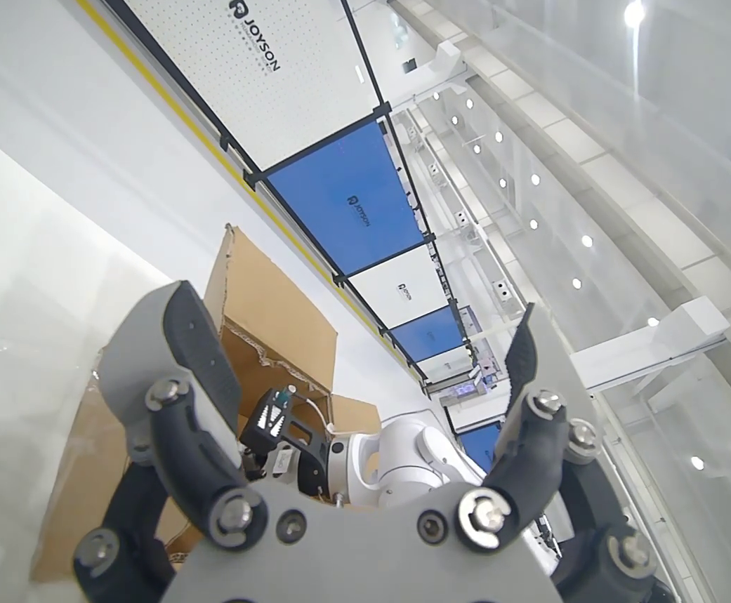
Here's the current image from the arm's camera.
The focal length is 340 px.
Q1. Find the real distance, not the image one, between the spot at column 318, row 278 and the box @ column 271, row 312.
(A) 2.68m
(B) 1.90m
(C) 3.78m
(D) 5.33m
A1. (A) 2.68m

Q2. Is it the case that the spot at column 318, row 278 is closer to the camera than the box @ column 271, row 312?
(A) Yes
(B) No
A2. (B) No

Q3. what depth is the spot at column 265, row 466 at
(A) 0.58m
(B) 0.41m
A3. (B) 0.41m

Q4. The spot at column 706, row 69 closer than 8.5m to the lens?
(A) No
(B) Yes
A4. (B) Yes

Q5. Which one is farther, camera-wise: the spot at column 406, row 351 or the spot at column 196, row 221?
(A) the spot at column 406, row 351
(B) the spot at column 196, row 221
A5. (A) the spot at column 406, row 351

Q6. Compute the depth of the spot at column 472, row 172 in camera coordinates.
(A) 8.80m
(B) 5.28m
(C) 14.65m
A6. (A) 8.80m

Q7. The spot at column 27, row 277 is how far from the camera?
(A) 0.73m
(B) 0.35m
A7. (B) 0.35m

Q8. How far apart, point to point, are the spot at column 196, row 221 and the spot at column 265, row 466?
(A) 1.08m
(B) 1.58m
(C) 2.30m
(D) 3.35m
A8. (B) 1.58m

